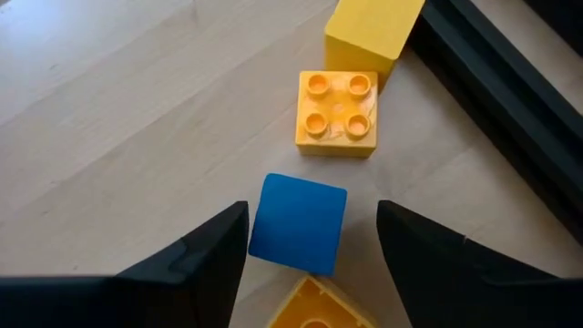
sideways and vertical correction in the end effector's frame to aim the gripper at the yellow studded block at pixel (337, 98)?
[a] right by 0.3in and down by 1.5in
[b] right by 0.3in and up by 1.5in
b
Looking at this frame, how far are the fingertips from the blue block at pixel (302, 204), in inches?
0.4in
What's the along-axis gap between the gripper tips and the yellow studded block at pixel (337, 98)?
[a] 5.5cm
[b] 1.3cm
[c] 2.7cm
c
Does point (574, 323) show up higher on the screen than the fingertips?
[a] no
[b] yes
a
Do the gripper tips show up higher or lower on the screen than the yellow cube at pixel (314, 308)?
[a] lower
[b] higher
b
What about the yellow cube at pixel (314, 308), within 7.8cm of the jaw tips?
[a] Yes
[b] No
a
